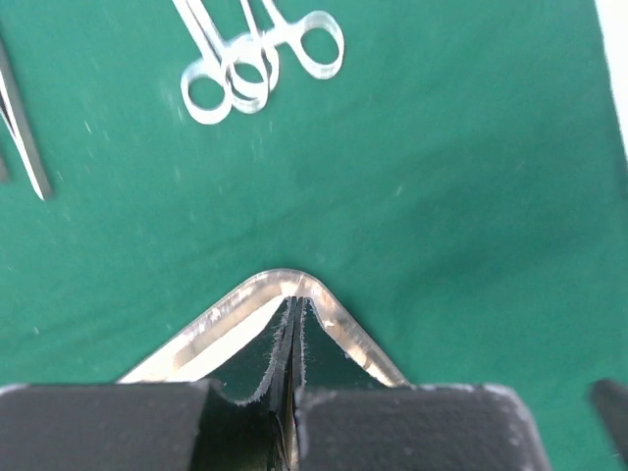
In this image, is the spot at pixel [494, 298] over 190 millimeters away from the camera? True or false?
True

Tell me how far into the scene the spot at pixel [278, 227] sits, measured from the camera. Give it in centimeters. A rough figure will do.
23 centimeters

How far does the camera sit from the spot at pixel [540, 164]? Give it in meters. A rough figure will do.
0.22 meters

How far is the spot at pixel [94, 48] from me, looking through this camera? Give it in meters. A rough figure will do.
0.21 meters

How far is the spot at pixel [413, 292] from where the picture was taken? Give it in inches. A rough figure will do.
9 inches

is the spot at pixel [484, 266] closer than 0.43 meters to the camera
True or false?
True

